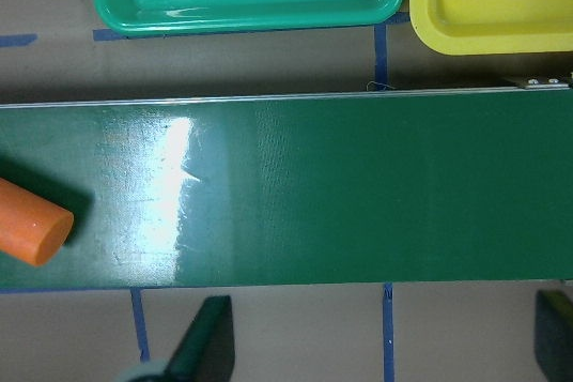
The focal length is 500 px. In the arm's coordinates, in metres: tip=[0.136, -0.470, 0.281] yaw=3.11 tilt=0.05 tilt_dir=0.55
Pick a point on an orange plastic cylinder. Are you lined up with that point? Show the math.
Orange plastic cylinder: pixel (34, 224)
Where the gripper would land: (373, 161)
Error right in the image ~ -0.251 m
Error up in the image ~ -0.039 m
Image right, in the arm's axes = (cos(yaw), sin(yaw)) = (cos(3.11), sin(3.11)) = (-1.000, 0.032)
Image up, in the arm's axes = (-sin(yaw), cos(yaw)) = (-0.032, -1.000)
Move = error right * image right + error up * image up = -0.251 * (-1.000, 0.032) + (-0.039) * (-0.032, -1.000) = (0.252, 0.031) m
Goal = tip + move = (0.136, -0.470) + (0.252, 0.031) = (0.388, -0.439) m
Length of the move = sqrt(0.252**2 + 0.031**2) = 0.254 m
Lined up (within 0.02 m)? 0.254 >= 0.02, so no
